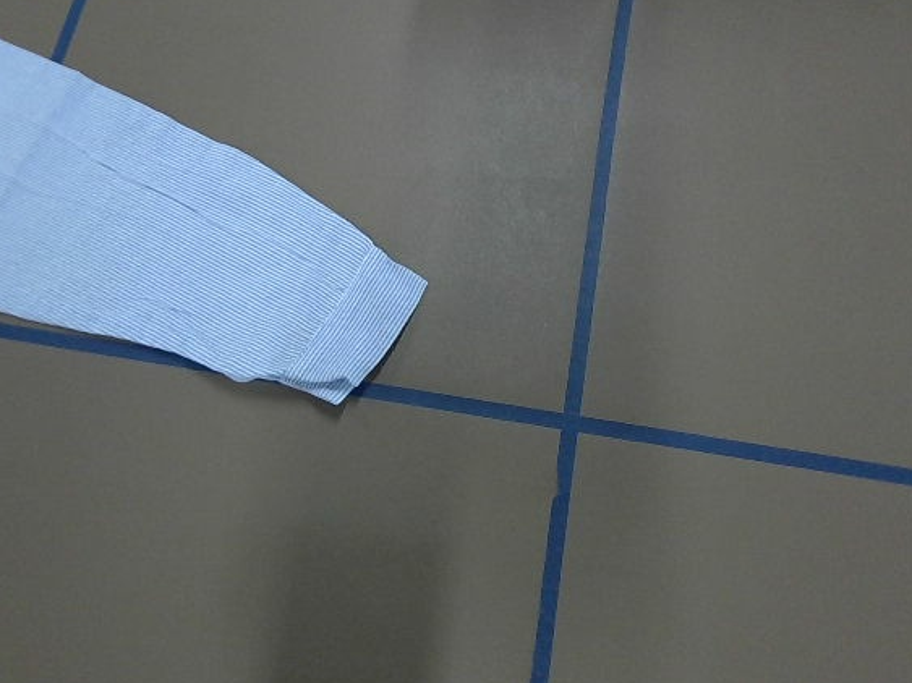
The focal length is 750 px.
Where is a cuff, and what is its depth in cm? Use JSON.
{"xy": [365, 324], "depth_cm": 47.5}
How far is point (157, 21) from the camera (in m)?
0.55
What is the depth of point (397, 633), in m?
0.42
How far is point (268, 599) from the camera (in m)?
0.43
